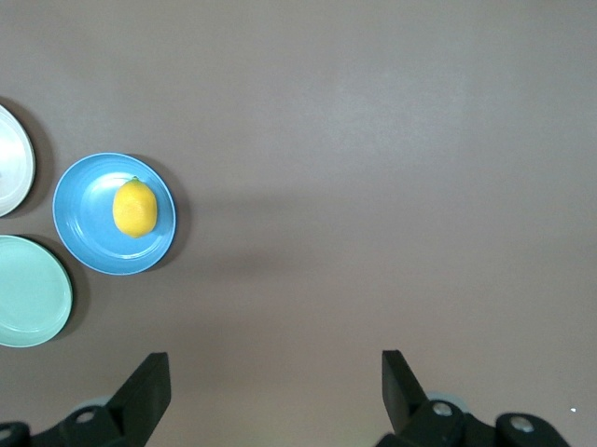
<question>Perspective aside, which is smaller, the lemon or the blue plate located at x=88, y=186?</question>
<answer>the lemon</answer>
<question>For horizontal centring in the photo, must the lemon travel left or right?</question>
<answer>right</answer>
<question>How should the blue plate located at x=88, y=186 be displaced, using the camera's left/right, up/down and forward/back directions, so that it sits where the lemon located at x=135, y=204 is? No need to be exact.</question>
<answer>right 11 centimetres; down 3 centimetres; back 6 centimetres</answer>
